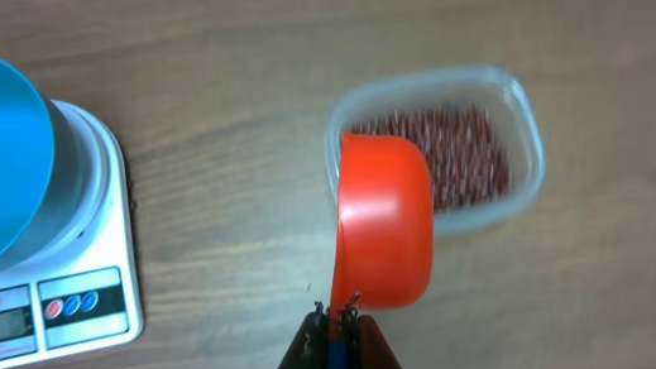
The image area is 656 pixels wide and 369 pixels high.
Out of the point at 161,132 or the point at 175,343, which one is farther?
the point at 161,132

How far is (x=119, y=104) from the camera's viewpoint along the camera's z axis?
0.40m

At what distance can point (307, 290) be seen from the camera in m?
0.35

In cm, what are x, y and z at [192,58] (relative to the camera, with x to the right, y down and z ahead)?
(-13.1, -12.3, 40.7)

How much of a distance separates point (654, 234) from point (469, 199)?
0.613ft

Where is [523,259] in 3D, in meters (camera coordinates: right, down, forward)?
(0.172, 0.066, 0.350)

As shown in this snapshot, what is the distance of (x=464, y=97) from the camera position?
33.6cm

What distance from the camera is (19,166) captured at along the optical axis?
34.7cm

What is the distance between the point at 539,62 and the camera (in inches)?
15.34

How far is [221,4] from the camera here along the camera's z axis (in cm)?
41.8

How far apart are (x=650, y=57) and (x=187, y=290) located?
49.1 cm

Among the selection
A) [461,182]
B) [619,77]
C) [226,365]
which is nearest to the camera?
[461,182]

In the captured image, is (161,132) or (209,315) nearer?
(209,315)

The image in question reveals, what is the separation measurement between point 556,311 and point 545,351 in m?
0.04

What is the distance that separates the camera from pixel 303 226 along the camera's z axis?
1.201ft

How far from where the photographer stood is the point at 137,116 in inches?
15.58

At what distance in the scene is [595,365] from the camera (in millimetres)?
329

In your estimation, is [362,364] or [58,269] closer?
[362,364]

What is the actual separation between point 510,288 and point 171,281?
0.961ft

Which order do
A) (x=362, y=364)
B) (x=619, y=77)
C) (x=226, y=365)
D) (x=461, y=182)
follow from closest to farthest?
(x=362, y=364), (x=461, y=182), (x=226, y=365), (x=619, y=77)

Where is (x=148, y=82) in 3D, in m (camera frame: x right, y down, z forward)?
(-0.172, -0.098, 0.403)

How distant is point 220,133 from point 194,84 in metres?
0.06

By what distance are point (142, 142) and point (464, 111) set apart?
0.962ft
